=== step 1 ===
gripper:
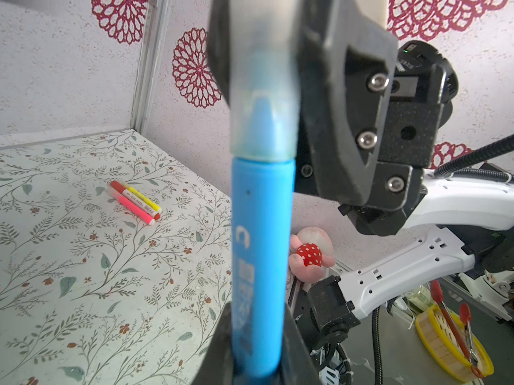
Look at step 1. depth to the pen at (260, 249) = 0.05 meters
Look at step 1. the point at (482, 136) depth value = 0.50 meters
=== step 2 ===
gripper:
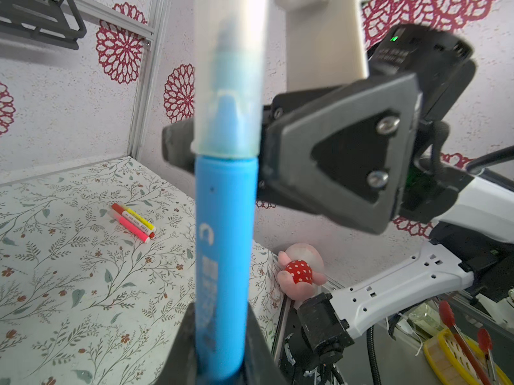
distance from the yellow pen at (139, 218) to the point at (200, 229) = 0.57 meters
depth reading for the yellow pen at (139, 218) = 0.54 meters
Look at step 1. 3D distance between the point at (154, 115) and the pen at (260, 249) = 0.86 meters
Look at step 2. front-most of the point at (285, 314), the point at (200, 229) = the point at (200, 229)
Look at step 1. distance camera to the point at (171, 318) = 0.38 meters
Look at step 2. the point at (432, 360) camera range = 0.65 meters
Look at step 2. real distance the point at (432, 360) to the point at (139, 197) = 0.90 meters
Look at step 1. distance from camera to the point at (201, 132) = 0.75 meters
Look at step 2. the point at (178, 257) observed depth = 0.52 meters
